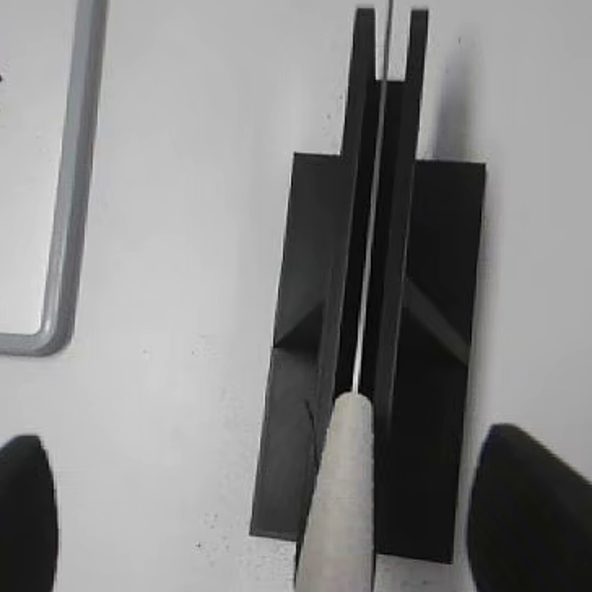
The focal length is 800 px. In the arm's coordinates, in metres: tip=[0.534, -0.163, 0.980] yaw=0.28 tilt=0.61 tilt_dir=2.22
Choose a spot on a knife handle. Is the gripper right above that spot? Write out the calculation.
Knife handle: pixel (343, 570)
Going straight down, the gripper lands at: (327, 479)
Gap right in the picture ≈ 0.004 m
Gap up in the picture ≈ -0.020 m
Picture right, in the arm's axes = (cos(yaw), sin(yaw)) = (cos(0.28), sin(0.28)) = (0.961, 0.276)
Picture up, in the arm's axes = (-sin(yaw), cos(yaw)) = (-0.276, 0.961)
Move = gap right × picture right + gap up × picture up = 0.004 × (0.961, 0.276) + (-0.020) × (-0.276, 0.961) = (0.009, -0.018) m
New position = tip + move = (0.534, -0.163) + (0.009, -0.018) = (0.543, -0.181) m
Distance to move = √(0.009² + (-0.018)²) = 0.02012 m
Lined up (within 0.02 m)? 0.02012 ≥ 0.02, so no
